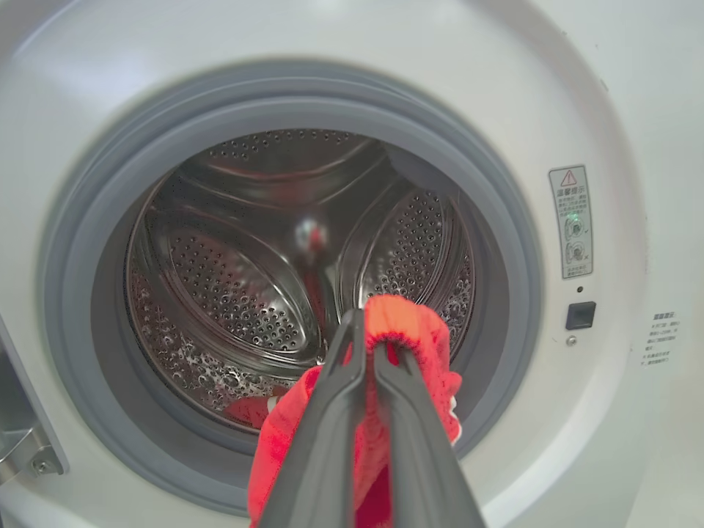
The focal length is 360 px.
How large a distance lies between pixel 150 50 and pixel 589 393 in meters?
0.350

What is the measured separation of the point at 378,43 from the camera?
176 millimetres

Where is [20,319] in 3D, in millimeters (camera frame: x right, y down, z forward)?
(-191, 32, 207)

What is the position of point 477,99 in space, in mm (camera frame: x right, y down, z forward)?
(67, -89, 191)

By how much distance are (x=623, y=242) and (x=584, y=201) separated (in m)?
0.039

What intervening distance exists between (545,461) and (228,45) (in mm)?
353

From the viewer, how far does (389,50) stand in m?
0.178

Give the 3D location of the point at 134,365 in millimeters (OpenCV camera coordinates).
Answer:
(-154, 72, 258)

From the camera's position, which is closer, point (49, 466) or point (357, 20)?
point (357, 20)

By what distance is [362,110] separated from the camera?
185 millimetres

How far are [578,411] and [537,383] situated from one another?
0.044m

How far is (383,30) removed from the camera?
17.4 cm

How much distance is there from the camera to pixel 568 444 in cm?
27.2

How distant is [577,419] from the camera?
0.269 m

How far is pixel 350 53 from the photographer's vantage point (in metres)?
0.176

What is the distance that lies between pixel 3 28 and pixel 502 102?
9.64 inches

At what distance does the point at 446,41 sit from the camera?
0.179m

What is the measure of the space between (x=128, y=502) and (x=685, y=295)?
0.411m

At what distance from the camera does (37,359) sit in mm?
216

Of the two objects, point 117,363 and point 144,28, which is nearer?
point 144,28

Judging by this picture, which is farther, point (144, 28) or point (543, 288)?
point (543, 288)
